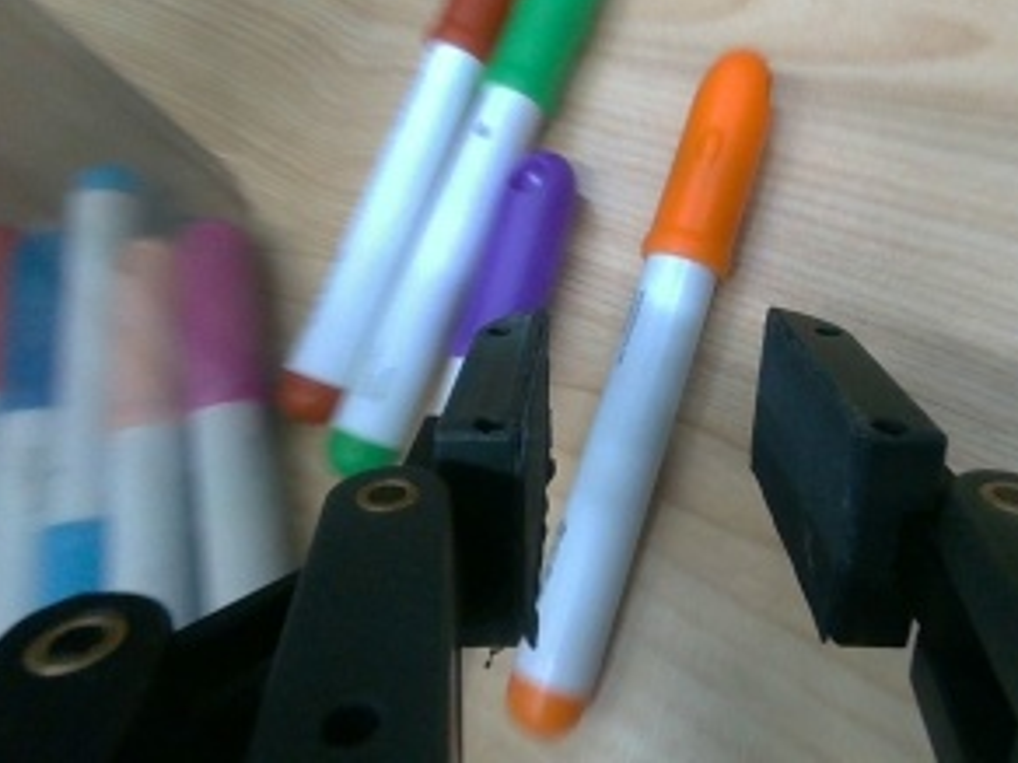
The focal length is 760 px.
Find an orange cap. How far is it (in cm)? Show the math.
Pixel: (708, 194)
Edge pixels: (678, 146), (755, 170)
Size in pixels = sqrt((755 - 678)^2 + (170 - 146)^2) = 81 px
True size ≈ 1.6 cm
Distance from the camera = focal length * true size / size in pixels = 760 * 1.6 / 81 = 15.0 cm
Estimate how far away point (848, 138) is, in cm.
15.7
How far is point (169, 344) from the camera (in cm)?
16.7
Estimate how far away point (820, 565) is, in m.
0.08
